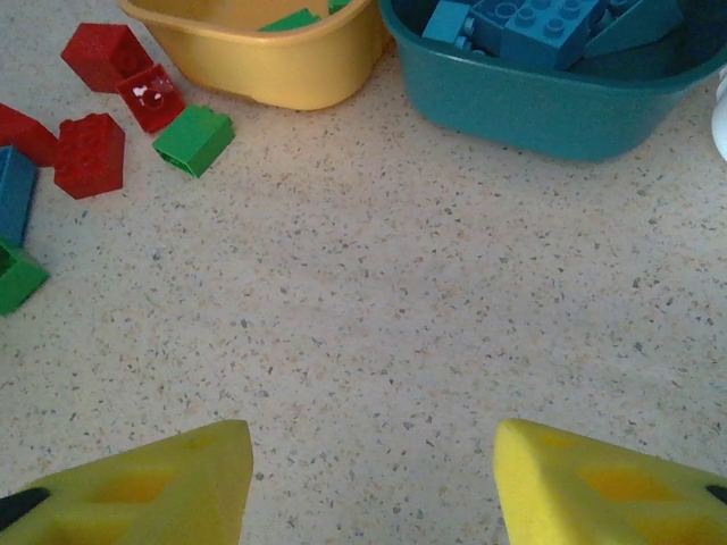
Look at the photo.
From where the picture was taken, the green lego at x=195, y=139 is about 26.7cm away.
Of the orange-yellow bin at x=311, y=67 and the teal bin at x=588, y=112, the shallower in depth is the teal bin.
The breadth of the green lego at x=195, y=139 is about 4.1cm.
